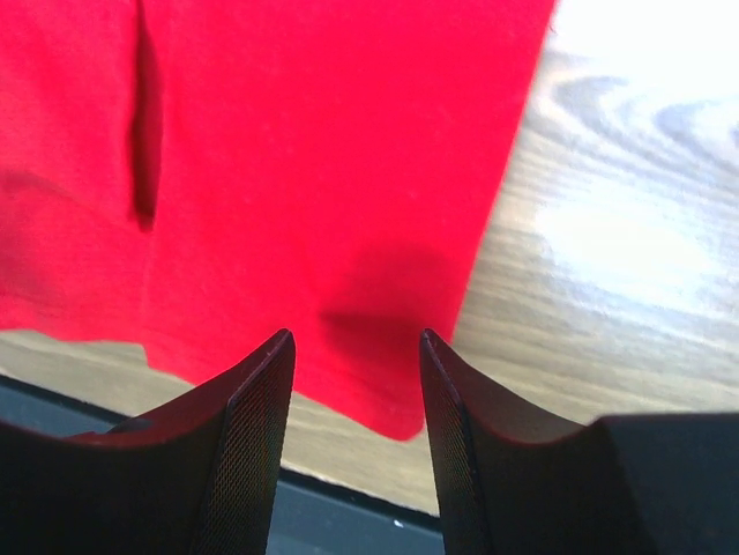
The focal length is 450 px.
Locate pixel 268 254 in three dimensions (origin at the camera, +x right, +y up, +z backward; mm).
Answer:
(-40, 10, -175)

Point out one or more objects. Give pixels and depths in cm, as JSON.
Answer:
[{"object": "red t-shirt", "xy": [335, 186], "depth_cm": 16.0}]

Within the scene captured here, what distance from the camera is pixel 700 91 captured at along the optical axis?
126 mm

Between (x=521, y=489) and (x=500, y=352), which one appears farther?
(x=500, y=352)

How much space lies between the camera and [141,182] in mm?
175

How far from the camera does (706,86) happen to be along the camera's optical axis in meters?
0.126

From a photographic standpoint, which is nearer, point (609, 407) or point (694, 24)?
point (694, 24)

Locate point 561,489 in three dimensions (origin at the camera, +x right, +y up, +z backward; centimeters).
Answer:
(1.9, -2.1, -4.6)

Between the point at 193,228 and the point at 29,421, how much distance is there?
175 mm

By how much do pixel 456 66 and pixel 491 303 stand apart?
8.0cm

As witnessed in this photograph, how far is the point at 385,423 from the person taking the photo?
19.0 centimetres

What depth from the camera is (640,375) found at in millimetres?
163

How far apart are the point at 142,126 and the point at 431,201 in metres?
0.110

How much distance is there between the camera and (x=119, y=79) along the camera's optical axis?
15.6 centimetres

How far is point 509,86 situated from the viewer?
0.438ft

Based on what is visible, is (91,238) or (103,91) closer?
(103,91)

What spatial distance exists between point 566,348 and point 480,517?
11.3 cm

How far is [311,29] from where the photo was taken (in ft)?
0.454
